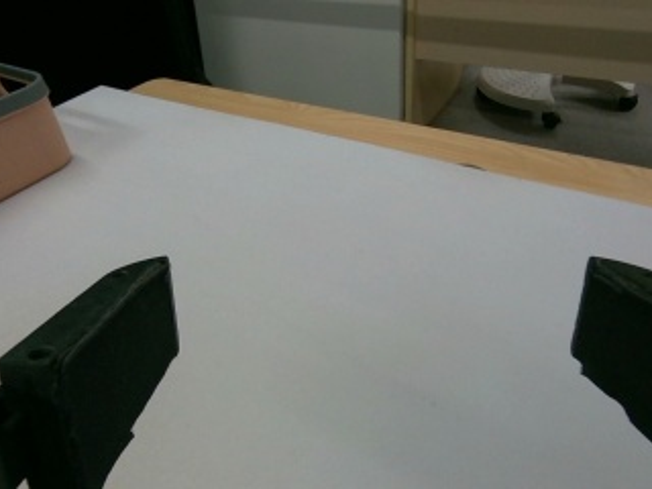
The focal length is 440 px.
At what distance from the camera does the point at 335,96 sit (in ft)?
5.457

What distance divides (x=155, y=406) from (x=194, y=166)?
271 mm

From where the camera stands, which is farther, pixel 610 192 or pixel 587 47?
pixel 587 47

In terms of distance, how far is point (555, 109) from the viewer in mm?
1625

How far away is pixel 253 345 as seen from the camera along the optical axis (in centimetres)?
27.8

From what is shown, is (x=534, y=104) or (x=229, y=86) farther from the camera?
(x=229, y=86)

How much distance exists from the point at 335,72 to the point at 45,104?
1.297 metres

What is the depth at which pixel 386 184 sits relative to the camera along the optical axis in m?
0.399

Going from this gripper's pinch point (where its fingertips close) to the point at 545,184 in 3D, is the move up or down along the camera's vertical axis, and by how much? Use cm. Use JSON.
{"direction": "up", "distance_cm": 5.8}

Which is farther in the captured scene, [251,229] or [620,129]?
[620,129]

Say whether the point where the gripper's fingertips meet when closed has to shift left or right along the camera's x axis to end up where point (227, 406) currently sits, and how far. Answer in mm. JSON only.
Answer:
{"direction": "left", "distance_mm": 66}

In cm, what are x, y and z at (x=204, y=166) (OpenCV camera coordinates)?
(-12.4, -8.0, 45.5)

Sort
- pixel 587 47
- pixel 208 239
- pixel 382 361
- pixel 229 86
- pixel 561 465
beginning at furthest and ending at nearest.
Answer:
pixel 229 86 > pixel 587 47 > pixel 208 239 > pixel 382 361 > pixel 561 465

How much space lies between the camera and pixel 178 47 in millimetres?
1479

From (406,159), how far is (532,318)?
0.679ft

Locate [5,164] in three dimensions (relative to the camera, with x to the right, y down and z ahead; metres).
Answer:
(-0.308, -0.077, 0.427)

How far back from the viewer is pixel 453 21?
4.364 ft

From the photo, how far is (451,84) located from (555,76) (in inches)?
16.61

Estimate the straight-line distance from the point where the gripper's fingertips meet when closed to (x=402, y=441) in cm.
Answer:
14.9

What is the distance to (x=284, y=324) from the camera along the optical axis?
0.288 metres

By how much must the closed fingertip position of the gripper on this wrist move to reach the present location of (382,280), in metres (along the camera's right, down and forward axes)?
(0.029, 0.019, 0.198)

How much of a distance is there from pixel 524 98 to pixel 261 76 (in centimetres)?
102.8

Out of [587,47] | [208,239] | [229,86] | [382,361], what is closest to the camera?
[382,361]

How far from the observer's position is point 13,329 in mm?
308

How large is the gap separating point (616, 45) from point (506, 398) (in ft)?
4.200

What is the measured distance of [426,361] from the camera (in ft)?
0.843

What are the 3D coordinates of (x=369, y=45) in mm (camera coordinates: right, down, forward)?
(147, -662, 1469)
